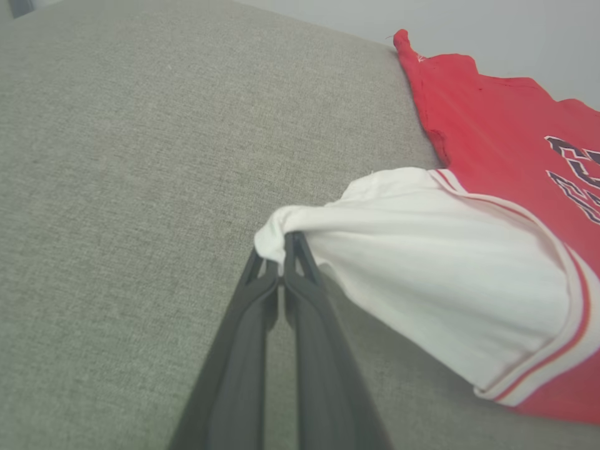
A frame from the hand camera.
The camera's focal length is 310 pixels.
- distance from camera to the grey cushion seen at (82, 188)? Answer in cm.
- About 16.5 centimeters from the camera.
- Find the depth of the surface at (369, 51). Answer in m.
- I'd say 0.362 meters.
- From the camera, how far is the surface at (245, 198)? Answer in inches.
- That's 7.1 inches.
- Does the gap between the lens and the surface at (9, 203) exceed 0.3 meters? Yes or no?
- No
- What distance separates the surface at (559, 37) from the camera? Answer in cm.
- Close to 52.6 centimeters.
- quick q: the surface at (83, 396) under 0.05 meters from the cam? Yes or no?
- No
